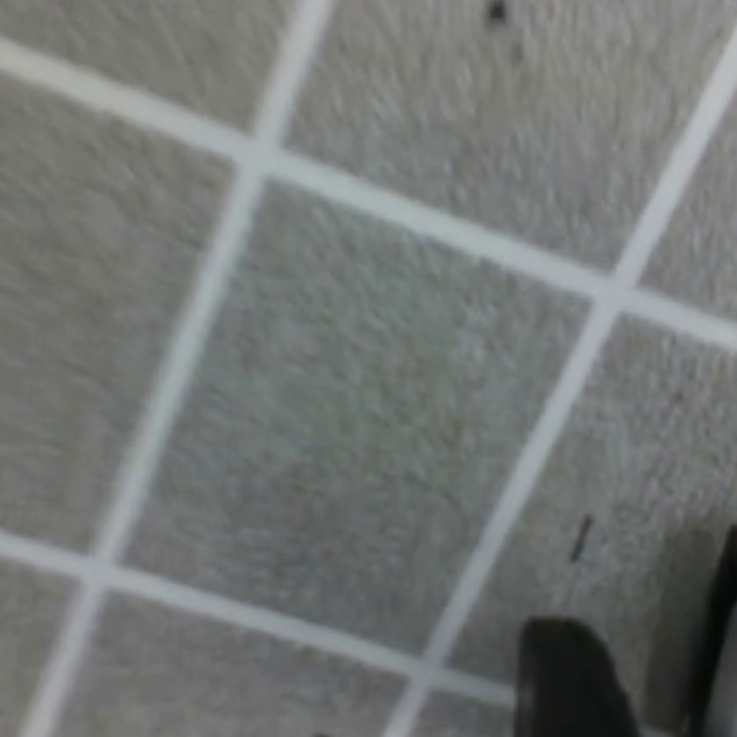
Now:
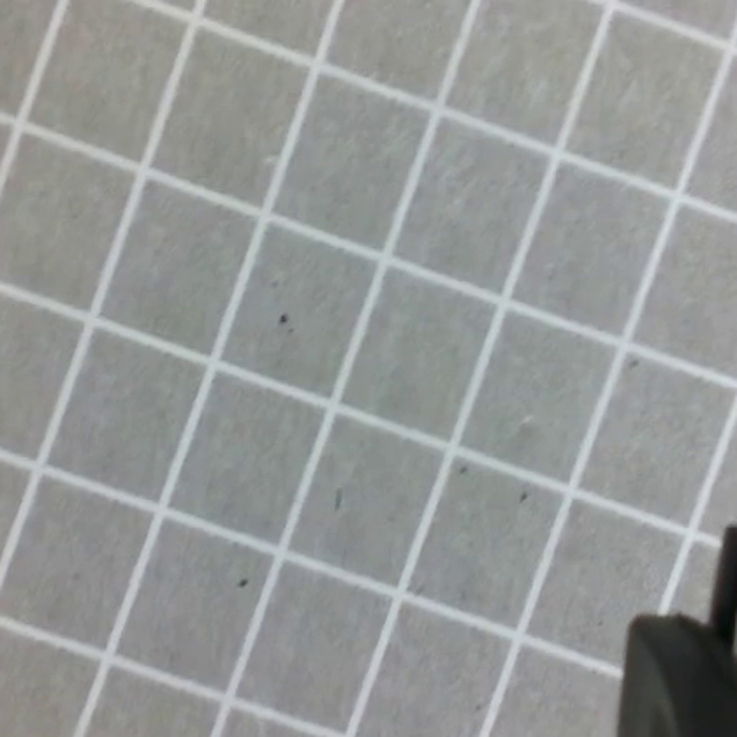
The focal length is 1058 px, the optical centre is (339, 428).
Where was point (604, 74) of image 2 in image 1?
out of view
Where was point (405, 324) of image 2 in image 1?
out of view
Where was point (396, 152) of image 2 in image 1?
out of view
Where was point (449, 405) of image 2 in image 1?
out of view
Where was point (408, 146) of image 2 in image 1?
out of view
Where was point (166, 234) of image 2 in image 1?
out of view
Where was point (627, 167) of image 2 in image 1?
out of view
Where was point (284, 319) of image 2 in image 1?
out of view
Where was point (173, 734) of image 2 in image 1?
out of view
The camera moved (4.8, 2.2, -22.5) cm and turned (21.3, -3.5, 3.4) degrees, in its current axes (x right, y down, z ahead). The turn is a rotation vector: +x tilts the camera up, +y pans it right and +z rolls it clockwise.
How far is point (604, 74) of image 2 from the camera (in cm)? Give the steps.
Match in image 1: out of view, so can't triangulate
Depth: about 32.2 cm
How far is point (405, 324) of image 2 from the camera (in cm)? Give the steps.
Match in image 1: out of view, so can't triangulate
Depth: about 31.9 cm
